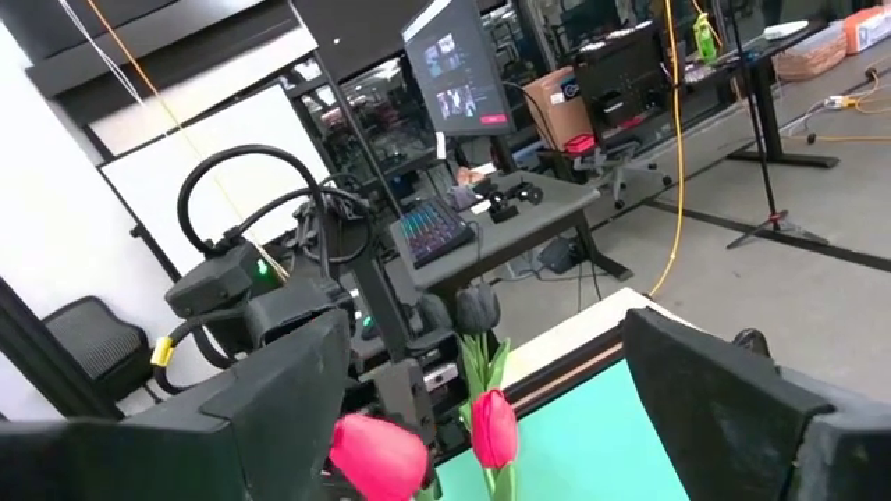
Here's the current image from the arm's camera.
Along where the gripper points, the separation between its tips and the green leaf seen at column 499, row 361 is 27cm.
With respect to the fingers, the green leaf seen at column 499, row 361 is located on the right.
